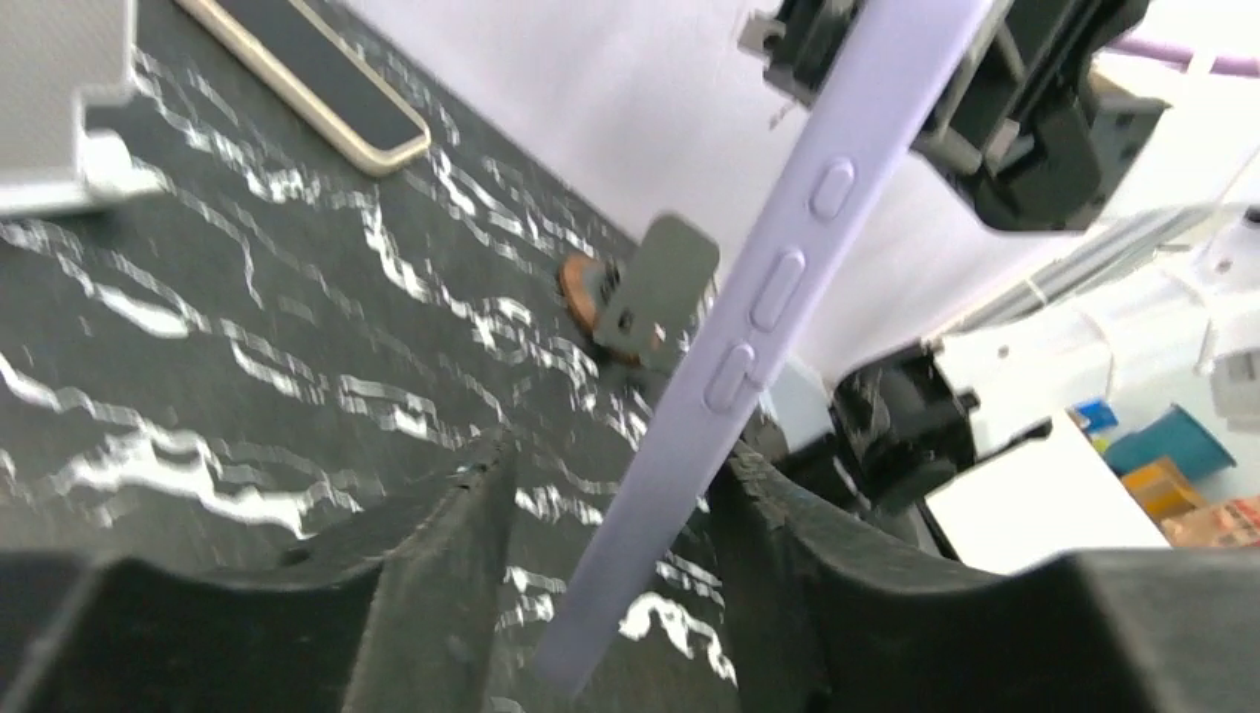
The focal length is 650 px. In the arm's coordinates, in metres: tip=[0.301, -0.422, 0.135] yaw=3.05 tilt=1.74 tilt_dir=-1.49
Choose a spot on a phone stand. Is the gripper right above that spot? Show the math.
Phone stand: at (67, 37)
Going straight down, the gripper lands at: (346, 641)
Gap right in the picture ≈ -0.164 m
Gap up in the picture ≈ 0.097 m
Picture right, in the arm's axes = (cos(yaw), sin(yaw)) = (cos(3.05), sin(3.05)) = (-0.996, 0.091)
Picture up, in the arm's axes = (-sin(yaw), cos(yaw)) = (-0.091, -0.996)
Move = gap right × picture right + gap up × picture up = -0.164 × (-0.996, 0.091) + 0.097 × (-0.091, -0.996) = (0.155, -0.112) m
New position = tip + move = (0.301, -0.422) + (0.155, -0.112) = (0.456, -0.534) m
Length of the move = √(0.155² + (-0.112)²) = 0.191 m
Lined up (within 0.02 m)? 0.191 ≥ 0.02, so no
